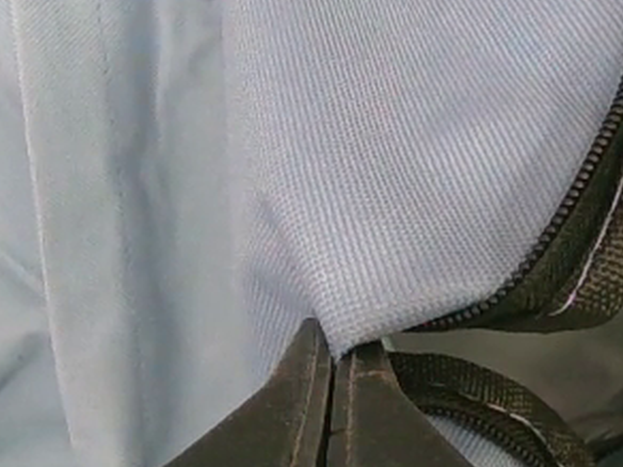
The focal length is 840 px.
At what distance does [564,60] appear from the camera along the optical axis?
0.152 metres

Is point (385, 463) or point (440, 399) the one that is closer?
point (385, 463)

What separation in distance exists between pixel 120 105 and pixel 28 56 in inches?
1.09

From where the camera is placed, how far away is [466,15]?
0.164 m

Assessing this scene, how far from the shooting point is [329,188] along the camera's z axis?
144 millimetres

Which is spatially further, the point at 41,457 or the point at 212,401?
the point at 41,457

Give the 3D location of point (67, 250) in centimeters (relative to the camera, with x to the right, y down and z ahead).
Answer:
(-7.0, 0.5, 24.5)

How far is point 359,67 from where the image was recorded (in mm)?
160

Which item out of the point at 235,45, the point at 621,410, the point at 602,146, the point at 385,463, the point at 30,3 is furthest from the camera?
the point at 621,410

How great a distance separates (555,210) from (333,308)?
0.136ft

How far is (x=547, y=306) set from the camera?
0.139 m

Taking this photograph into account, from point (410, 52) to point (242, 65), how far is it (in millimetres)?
33

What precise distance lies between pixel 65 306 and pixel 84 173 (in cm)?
3.9

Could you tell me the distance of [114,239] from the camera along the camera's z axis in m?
0.246

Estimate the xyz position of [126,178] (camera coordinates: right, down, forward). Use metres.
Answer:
(-0.052, -0.016, 0.244)

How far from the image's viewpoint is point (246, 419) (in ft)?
0.323

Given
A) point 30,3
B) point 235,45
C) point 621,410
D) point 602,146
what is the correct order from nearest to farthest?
1. point 602,146
2. point 235,45
3. point 30,3
4. point 621,410

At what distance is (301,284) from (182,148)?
11.5 centimetres

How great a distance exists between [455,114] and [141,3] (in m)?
0.123

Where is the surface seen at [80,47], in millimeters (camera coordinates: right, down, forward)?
(-64, -52, 238)

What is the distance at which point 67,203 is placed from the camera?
0.799ft

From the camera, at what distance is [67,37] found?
0.237 meters
